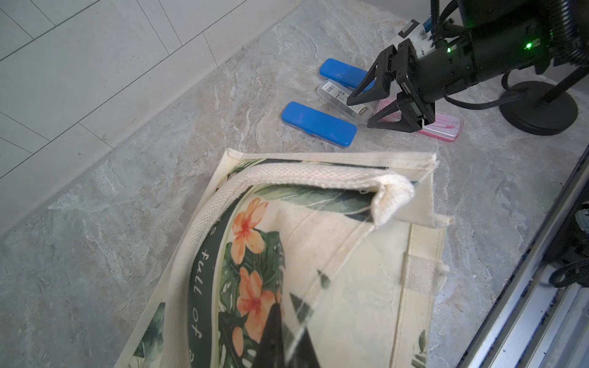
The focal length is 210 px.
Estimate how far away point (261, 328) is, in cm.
9.6
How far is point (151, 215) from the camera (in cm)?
40.1
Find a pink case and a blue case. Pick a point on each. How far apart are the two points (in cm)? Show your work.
Pink case: pixel (444, 129), depth ≈ 40.1 cm
Blue case: pixel (316, 123), depth ≈ 43.1 cm
Offset in the image plane ≈ 24.9 cm
Depth offset = 43.1 - 40.1 = 3.0 cm
Distance = √(offset in the image plane² + depth offset²) = √(24.9² + 3.0²) = 25.1 cm
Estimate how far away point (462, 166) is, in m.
0.374
